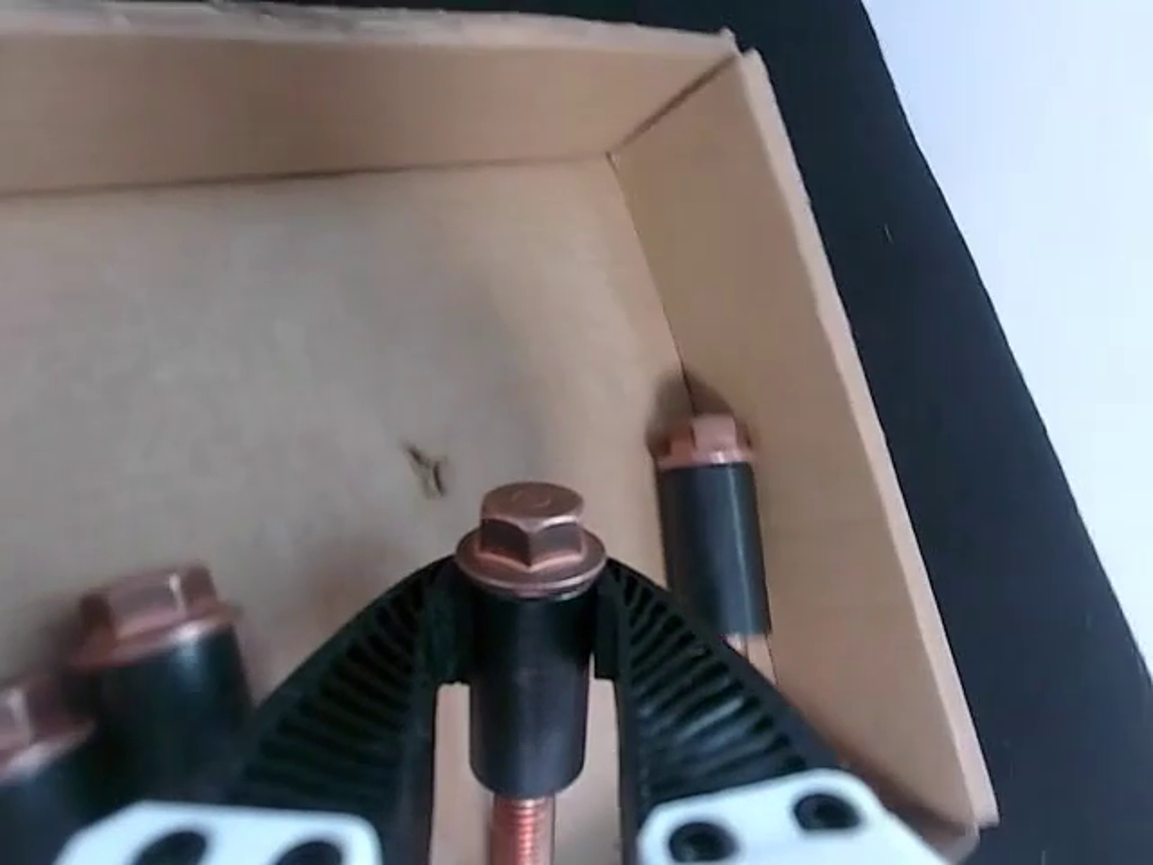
The copper hex-head bolt or the brown cardboard box, farther from camera?
Answer: the brown cardboard box
Estimate the camera's range to the black cylindrical sleeve. In centimetres, please. Don't use digits.
Answer: eleven centimetres
